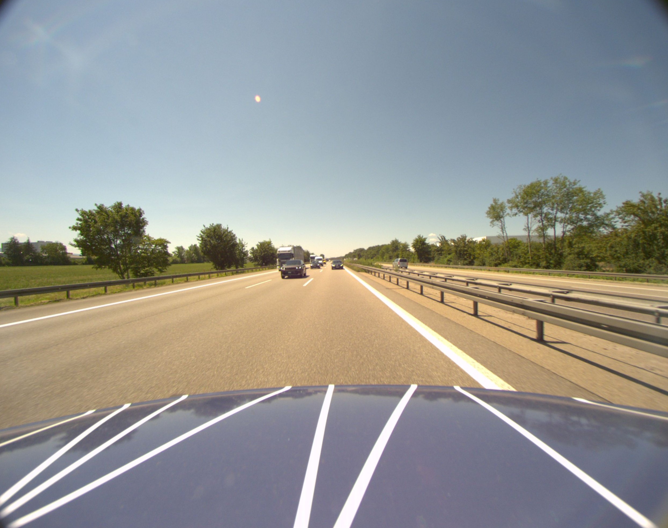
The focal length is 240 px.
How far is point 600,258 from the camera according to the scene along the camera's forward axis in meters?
26.0

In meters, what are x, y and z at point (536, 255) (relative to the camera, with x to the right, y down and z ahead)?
(27.24, -1.19, 33.02)

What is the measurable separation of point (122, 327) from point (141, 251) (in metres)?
24.8

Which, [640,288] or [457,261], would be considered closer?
[640,288]

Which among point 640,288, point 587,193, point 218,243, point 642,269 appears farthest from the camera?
point 218,243

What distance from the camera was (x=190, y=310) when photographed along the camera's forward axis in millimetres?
8793

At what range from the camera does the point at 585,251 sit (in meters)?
26.2

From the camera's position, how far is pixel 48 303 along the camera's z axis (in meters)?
11.0

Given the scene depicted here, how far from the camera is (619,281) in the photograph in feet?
62.7

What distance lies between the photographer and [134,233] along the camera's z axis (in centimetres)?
2142

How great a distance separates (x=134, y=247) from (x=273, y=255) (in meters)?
42.6

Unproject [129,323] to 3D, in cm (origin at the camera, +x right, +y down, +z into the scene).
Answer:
(-600, 176, 712)

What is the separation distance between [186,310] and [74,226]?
2019cm

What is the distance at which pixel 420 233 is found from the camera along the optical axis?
74274mm

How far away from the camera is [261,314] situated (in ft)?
24.8

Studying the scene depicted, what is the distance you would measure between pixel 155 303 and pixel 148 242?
18.6m

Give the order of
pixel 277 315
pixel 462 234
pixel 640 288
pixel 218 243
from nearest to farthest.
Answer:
pixel 277 315 → pixel 640 288 → pixel 218 243 → pixel 462 234

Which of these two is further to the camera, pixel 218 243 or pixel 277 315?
pixel 218 243

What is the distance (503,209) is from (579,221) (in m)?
8.55

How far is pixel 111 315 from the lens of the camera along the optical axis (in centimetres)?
824

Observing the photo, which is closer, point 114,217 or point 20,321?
point 20,321

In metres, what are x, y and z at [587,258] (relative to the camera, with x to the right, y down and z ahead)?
(26.37, -0.60, 25.61)

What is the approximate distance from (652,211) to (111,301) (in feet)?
124
